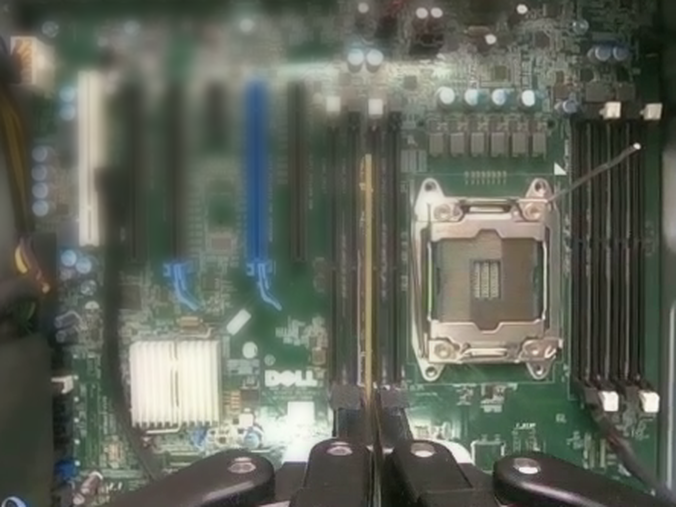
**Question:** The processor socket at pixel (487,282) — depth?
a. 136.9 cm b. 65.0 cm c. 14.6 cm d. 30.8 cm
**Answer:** d

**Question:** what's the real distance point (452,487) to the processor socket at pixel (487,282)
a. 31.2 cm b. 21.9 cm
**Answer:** b

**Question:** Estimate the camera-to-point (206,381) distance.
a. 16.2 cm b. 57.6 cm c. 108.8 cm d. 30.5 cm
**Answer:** d

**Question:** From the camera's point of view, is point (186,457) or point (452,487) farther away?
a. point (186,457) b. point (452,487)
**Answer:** a

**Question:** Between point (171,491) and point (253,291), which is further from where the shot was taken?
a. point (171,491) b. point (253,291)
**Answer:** b

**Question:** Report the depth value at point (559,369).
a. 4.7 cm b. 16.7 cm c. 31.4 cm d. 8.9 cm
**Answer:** c

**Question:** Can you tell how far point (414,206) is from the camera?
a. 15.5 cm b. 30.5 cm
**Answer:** b

